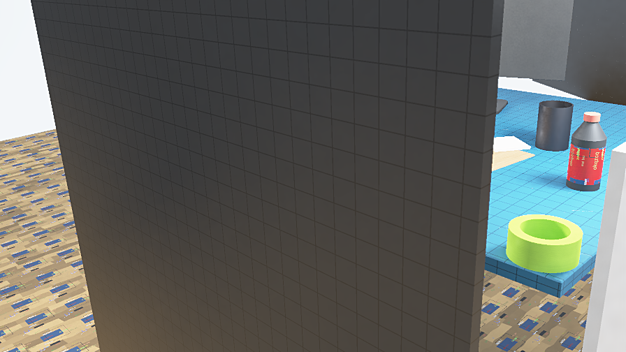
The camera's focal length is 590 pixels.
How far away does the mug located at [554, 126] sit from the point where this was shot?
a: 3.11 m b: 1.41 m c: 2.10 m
b
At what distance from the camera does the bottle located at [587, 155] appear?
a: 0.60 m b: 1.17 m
b
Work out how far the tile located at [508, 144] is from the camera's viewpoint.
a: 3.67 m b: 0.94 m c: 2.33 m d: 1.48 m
d
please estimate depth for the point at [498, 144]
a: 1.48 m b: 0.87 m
a
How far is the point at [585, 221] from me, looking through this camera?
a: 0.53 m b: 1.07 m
b
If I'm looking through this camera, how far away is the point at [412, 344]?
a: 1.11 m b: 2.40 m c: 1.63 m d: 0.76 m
d
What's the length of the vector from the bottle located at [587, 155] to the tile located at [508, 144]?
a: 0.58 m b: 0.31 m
b
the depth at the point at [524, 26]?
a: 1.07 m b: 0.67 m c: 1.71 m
c
